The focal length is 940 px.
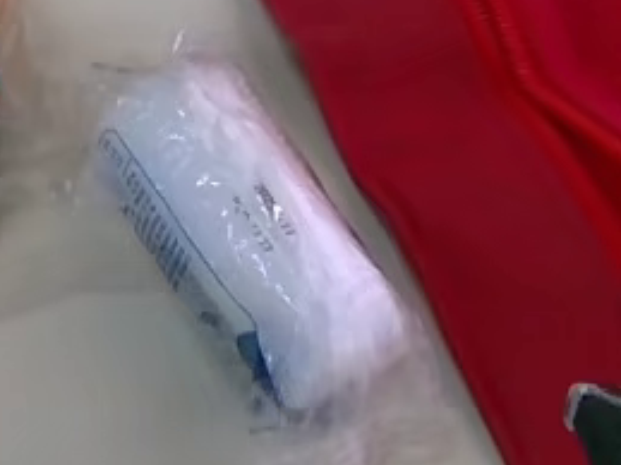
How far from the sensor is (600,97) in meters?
0.21

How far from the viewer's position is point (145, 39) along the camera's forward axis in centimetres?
19.3

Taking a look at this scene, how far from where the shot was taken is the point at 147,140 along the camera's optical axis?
162 mm

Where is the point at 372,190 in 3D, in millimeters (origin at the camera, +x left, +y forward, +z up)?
(-11, 187, 8)

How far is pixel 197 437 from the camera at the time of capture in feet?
0.51

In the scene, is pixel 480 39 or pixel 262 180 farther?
pixel 480 39

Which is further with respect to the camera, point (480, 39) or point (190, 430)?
point (480, 39)

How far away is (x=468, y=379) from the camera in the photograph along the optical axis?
6.80 inches

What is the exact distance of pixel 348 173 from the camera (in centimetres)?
19.0

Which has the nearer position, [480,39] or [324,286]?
[324,286]

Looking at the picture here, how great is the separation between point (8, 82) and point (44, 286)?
0.04m

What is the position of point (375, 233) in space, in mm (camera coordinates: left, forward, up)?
(-12, 185, -1)

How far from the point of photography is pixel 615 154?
0.644ft

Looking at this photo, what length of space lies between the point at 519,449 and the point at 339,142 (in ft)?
0.22

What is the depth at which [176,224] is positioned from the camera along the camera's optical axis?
0.520 feet

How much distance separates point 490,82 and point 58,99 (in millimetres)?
87

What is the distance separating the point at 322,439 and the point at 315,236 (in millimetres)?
35

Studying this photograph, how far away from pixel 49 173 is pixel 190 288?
35 millimetres

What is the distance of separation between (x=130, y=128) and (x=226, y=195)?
21mm

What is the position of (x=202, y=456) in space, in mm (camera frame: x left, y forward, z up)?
(18, 153, -37)

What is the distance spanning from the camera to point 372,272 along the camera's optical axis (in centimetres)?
15.7
